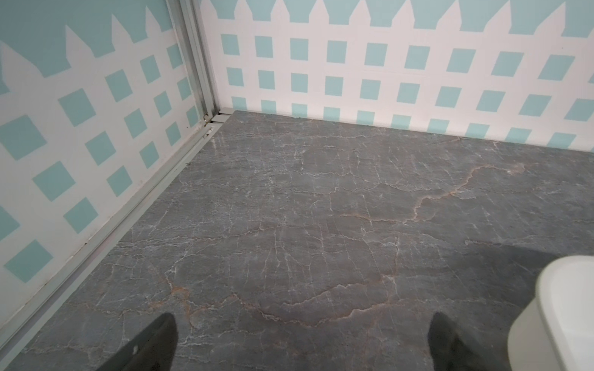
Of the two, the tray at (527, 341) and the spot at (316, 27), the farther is the spot at (316, 27).
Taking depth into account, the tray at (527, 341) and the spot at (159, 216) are 32.2 cm apart.
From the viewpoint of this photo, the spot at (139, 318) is 20.1 cm away.
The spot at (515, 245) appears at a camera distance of 24.1 cm.
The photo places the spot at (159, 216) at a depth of 27.9 cm.
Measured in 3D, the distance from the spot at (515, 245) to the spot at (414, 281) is 11.4 cm.
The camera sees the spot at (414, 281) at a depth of 21.7 cm.
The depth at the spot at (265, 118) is 42.7 cm.
